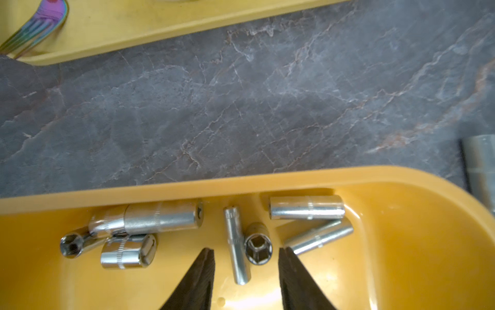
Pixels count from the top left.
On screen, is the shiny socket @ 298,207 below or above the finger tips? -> Above.
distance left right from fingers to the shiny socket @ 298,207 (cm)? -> 3.4 to the right
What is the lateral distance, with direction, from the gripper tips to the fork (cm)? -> 15.2 to the left
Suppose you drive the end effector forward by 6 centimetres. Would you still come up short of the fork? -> Yes.
